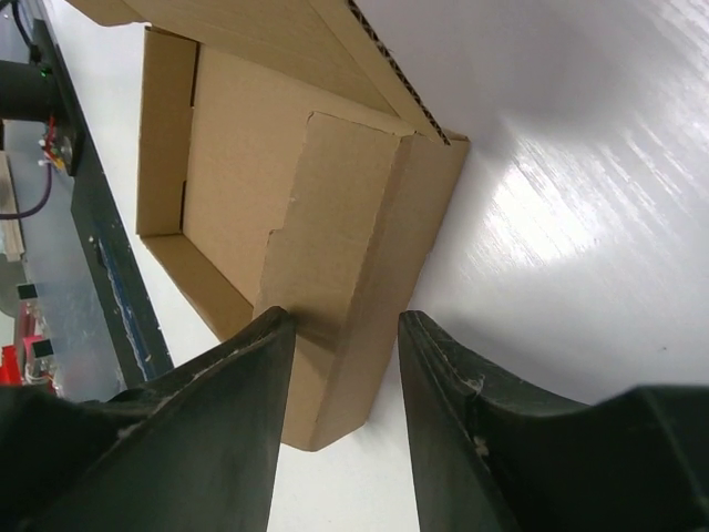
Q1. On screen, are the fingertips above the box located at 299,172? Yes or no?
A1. No.

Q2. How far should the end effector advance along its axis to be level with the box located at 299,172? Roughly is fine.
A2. 1 in.

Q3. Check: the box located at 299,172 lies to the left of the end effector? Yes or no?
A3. Yes.

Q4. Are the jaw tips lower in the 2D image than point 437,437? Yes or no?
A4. No.

